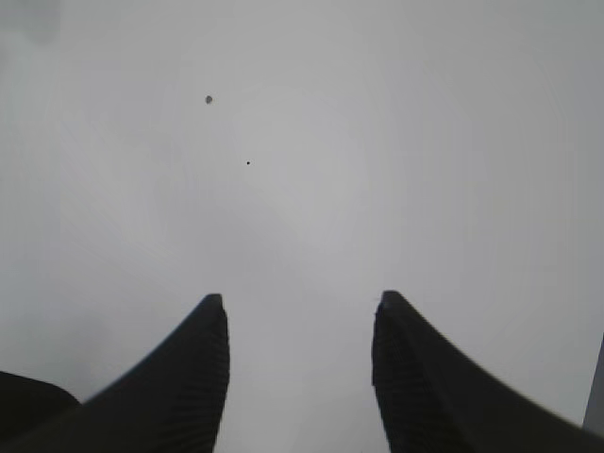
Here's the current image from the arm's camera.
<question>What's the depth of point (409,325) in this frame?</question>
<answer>9.7 centimetres.</answer>
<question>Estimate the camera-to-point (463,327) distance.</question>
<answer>40.0 centimetres.</answer>
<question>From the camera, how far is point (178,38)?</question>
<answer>36.5 centimetres.</answer>
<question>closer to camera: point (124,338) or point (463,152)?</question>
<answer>Point (124,338).</answer>
